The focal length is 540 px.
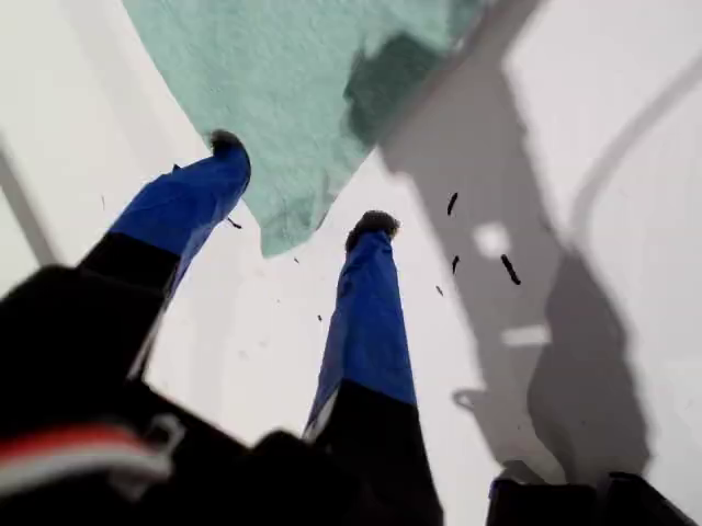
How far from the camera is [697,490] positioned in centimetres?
22.7

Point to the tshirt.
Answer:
[285,88]

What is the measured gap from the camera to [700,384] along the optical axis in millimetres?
206

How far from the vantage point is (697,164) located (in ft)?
0.57
